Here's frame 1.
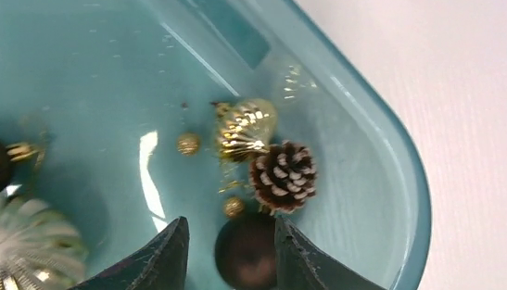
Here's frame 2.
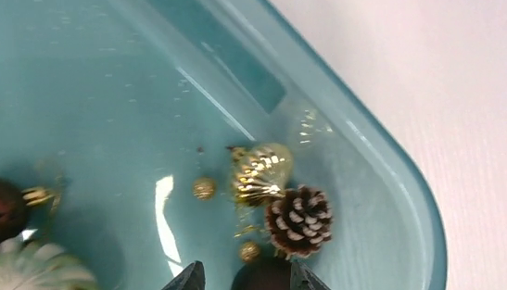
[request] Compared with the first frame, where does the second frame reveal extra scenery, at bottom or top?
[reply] top
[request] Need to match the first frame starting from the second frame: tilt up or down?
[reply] down
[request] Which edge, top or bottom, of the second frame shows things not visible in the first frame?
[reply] top
